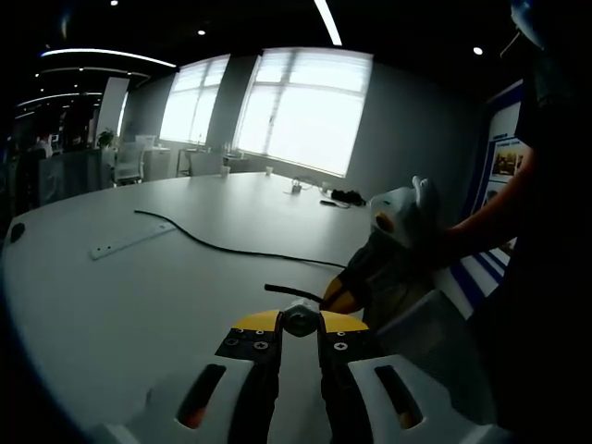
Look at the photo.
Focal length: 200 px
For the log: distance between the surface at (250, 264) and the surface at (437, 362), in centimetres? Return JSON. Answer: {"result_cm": 45.2}
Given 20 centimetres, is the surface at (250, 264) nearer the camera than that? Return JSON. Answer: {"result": false}
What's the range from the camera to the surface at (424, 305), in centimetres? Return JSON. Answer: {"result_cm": 25.2}
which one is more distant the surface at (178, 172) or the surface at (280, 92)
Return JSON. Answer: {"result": "surface at (178, 172)"}
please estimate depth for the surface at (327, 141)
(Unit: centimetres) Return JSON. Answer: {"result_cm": 237.2}
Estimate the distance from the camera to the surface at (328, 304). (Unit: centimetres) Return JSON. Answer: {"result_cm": 23.1}
